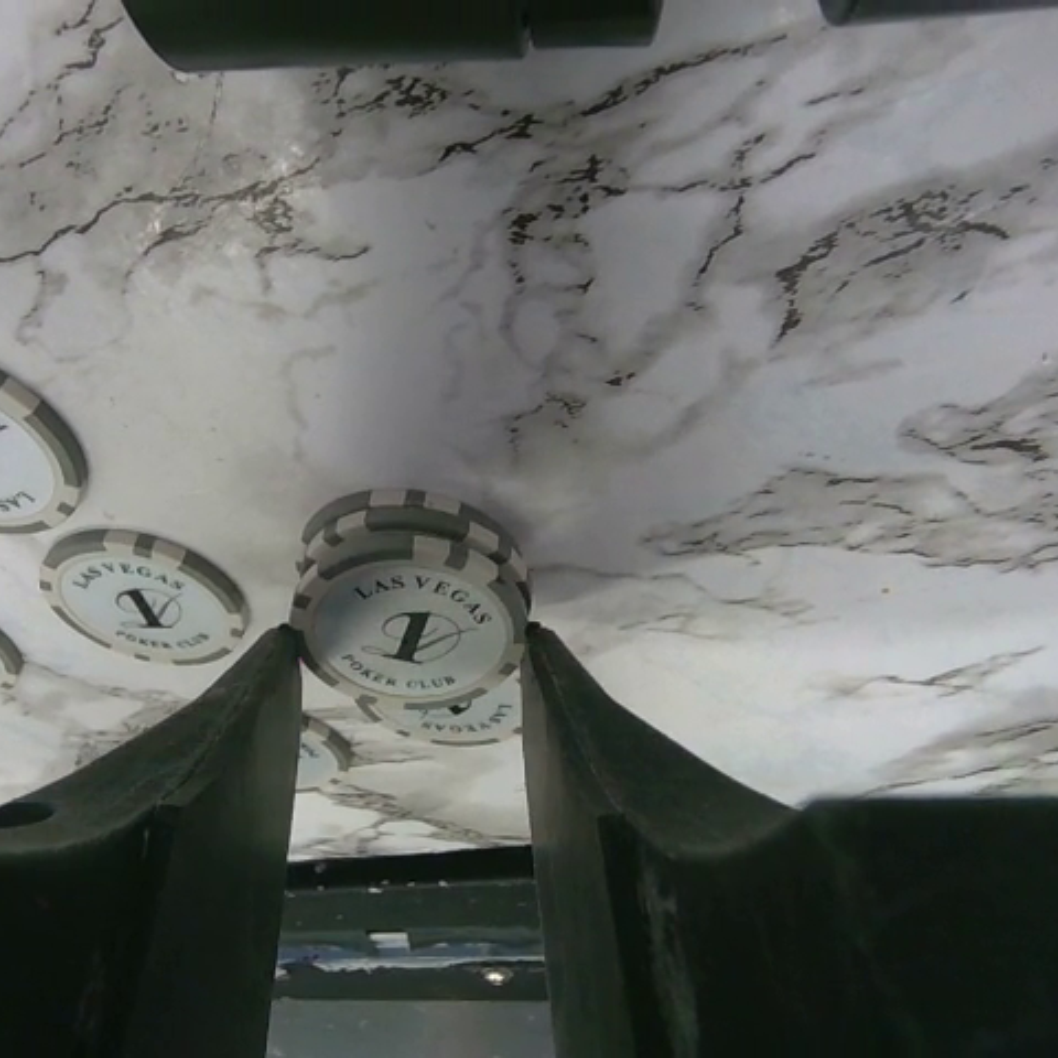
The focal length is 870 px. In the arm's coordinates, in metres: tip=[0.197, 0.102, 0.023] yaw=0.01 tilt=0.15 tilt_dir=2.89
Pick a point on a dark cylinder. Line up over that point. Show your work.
Dark cylinder: pixel (197, 34)
Spot straight below the gripper: (415, 647)
Error right in the image ≈ -0.011 m
Error up in the image ≈ 0.100 m
Image right, in the arm's axes = (cos(yaw), sin(yaw)) = (cos(0.01), sin(0.01)) = (1.000, 0.010)
Image up, in the arm's axes = (-sin(yaw), cos(yaw)) = (-0.010, 1.000)
Move = error right × image right + error up × image up = -0.011 × (1.000, 0.010) + 0.100 × (-0.010, 1.000) = (-0.012, 0.100) m
Goal = tip + move = (0.197, 0.102) + (-0.012, 0.100) = (0.185, 0.202) m
Length of the move = √((-0.012)² + 0.100²) = 0.101 m
Already lined up (within 0.02 m)? 0.101 ≥ 0.02, so no
